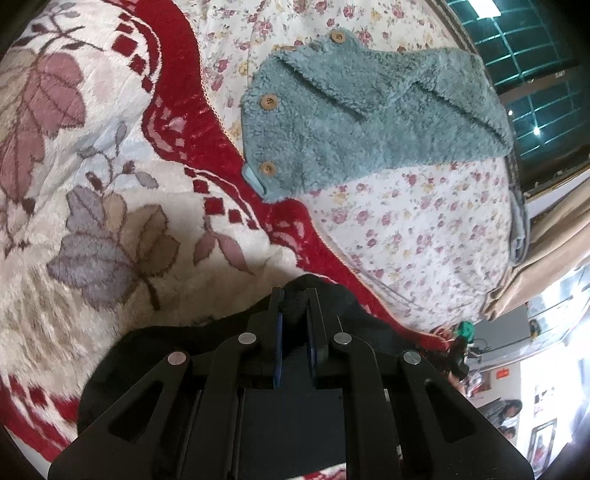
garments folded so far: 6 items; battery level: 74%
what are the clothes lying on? a bed with patterned covers
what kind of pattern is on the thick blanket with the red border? it has big leaves and flowers on it.
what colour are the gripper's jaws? the gripper's jaws are black.
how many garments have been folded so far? 6 items
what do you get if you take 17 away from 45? 45 minus 17 is 28.
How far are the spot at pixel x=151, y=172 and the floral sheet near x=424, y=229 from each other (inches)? It comes to 22.1 inches.
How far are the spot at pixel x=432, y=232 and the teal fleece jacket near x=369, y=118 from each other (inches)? They're about 13.3 inches apart.
